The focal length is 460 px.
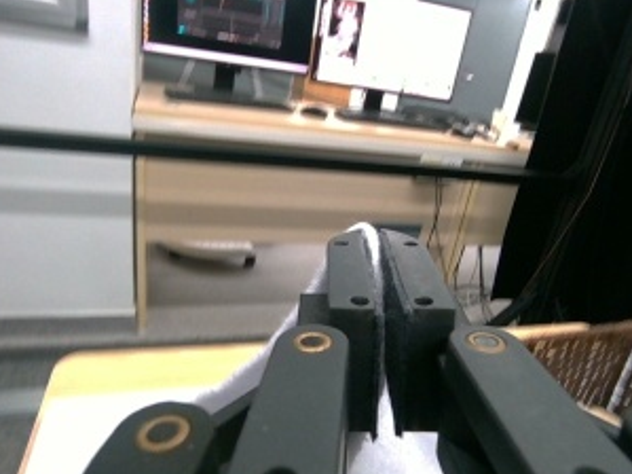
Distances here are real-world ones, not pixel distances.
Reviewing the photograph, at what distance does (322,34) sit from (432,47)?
0.454 metres

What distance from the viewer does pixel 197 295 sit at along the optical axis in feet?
6.037

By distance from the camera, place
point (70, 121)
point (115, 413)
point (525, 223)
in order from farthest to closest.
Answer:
point (525, 223), point (70, 121), point (115, 413)

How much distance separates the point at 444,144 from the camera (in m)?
1.623

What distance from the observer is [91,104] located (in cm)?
127.5

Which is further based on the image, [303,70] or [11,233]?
[303,70]

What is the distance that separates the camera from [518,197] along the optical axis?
1.594 m

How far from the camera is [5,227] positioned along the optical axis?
1.333 meters

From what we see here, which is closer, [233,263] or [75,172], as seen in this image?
[75,172]

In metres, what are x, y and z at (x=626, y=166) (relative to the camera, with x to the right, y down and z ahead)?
(1.010, -0.231, 1.466)

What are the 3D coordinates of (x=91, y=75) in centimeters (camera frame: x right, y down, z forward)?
(-60.4, -43.6, 124.7)

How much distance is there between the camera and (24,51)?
118.5cm

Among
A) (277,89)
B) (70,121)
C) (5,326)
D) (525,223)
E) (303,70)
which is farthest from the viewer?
(277,89)

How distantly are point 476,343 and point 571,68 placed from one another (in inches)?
62.25

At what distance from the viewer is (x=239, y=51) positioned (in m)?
1.704

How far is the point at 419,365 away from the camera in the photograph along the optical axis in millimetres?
78

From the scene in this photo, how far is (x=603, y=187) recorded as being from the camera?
57.26 inches

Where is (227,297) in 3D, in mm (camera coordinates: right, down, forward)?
(-358, 243, 1859)

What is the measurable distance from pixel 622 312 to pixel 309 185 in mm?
1150

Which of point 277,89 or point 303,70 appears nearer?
point 303,70

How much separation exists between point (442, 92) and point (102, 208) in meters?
1.402

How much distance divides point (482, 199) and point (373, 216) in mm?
464

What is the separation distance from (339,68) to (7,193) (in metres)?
1.217
